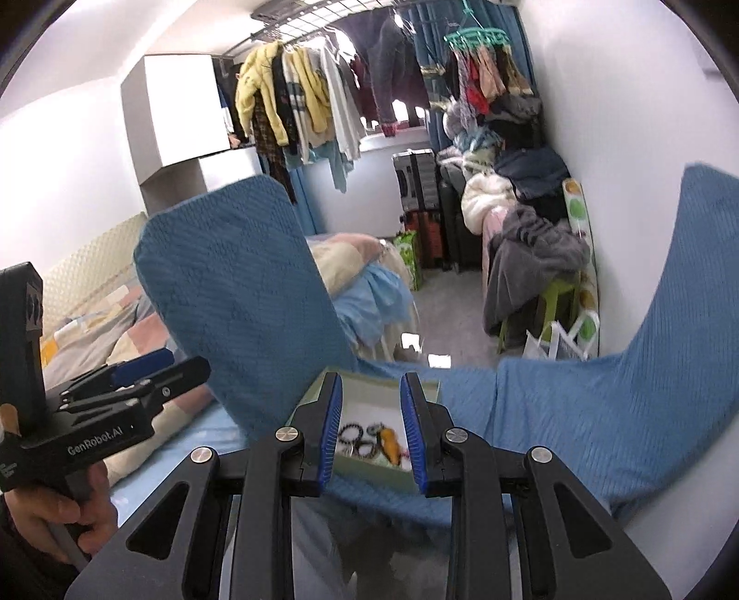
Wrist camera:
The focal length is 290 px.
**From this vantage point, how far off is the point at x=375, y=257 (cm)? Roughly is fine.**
About 93cm.

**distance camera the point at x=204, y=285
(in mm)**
About 370mm.

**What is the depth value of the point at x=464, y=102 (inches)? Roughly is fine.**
About 41in.

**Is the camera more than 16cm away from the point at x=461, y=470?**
No.

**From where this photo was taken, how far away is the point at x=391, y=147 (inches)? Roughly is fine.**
About 82in.

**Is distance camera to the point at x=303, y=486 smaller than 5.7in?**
Yes.

